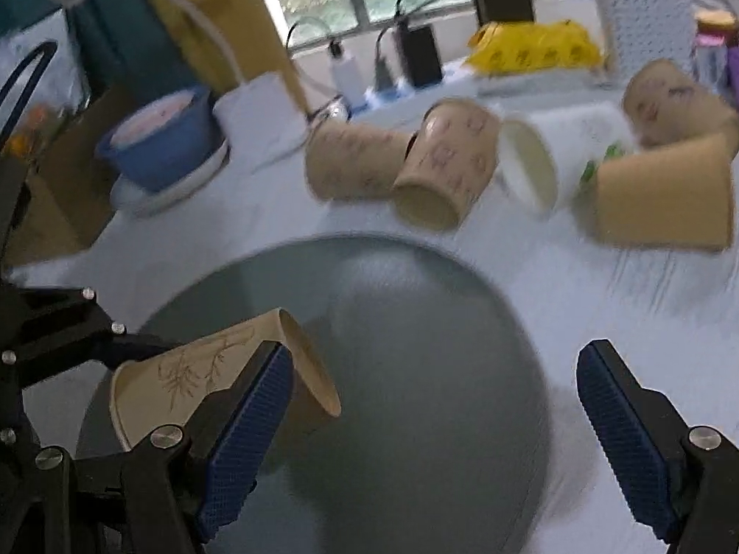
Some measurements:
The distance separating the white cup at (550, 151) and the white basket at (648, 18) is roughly twenty-four centimetres.
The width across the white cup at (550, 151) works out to six centimetres.
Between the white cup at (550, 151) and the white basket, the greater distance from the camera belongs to the white basket.
